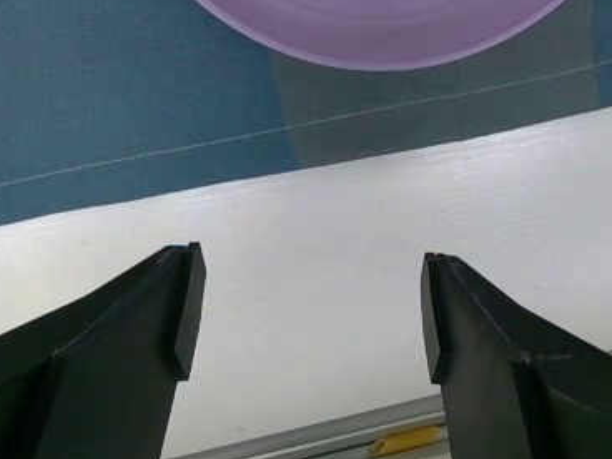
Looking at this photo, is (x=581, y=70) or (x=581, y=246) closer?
(x=581, y=70)

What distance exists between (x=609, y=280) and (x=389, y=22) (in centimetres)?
19.9

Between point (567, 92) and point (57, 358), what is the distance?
0.255m

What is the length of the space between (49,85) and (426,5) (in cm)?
14.5

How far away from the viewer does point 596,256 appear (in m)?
0.336

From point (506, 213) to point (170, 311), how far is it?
0.713ft

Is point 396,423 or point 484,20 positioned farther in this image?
point 396,423

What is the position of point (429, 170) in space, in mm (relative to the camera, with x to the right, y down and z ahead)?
(56, -27, 292)

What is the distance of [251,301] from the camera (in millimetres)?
315

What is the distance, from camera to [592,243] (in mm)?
331

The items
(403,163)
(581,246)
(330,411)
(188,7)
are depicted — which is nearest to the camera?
(188,7)

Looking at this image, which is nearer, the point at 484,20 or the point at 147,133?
the point at 484,20

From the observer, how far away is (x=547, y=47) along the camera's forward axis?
26.8 centimetres

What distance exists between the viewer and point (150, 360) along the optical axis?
122 mm

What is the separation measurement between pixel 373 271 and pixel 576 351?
0.229 m

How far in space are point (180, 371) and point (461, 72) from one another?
7.14 inches

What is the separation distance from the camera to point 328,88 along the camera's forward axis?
10.30 inches

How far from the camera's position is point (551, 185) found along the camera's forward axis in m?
0.308

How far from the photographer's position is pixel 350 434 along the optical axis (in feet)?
1.233

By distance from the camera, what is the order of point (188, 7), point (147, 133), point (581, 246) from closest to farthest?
point (188, 7) → point (147, 133) → point (581, 246)

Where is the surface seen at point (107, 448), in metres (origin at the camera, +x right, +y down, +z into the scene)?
(-0.030, 0.033, 0.101)

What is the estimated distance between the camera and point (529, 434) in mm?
73

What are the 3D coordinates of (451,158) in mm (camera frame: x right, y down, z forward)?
(66, -32, 291)
